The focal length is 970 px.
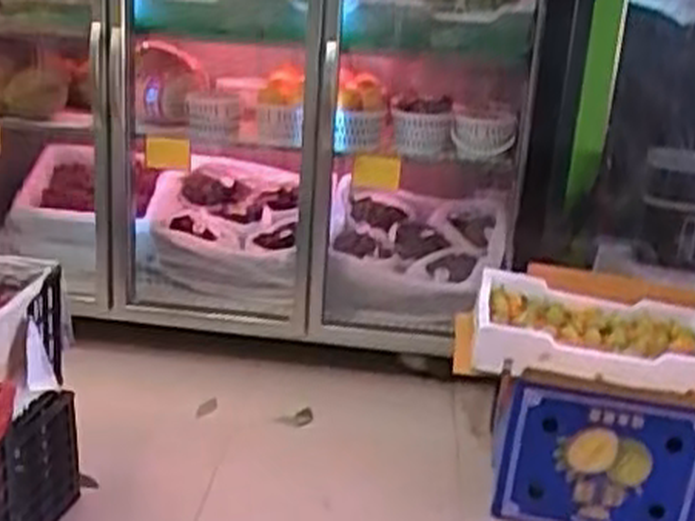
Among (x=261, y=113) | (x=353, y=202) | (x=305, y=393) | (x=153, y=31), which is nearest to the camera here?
(x=153, y=31)

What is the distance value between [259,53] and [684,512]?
1202mm

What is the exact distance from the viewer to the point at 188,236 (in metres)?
2.305

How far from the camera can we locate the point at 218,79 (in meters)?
1.745

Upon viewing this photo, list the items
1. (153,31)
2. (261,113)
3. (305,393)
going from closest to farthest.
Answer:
(153,31) → (261,113) → (305,393)

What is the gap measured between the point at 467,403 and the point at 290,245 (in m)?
0.552

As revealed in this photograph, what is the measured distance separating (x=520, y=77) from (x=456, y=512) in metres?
0.942

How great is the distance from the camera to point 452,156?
1947 mm

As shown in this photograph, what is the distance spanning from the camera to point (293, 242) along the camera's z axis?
2283 millimetres

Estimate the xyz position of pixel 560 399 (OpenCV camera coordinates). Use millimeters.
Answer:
(398, 261, 1822)

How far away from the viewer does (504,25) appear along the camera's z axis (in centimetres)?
182.9

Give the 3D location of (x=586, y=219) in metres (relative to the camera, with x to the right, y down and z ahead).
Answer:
(0.555, -0.095, 2.267)

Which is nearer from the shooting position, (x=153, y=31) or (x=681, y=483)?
(x=153, y=31)

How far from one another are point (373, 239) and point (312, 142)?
0.328m

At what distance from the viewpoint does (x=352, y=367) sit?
8.063 feet

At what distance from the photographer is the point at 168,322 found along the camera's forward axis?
2.572m

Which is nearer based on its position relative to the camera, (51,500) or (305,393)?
(51,500)

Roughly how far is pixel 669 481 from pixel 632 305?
342mm

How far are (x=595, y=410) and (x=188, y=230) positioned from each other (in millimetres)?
1015

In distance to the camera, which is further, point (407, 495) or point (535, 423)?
point (407, 495)

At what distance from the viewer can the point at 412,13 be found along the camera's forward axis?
191.5cm

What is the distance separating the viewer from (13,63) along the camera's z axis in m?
1.774

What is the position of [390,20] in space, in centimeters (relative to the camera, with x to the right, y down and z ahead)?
(8.6, -47.8, 193.3)
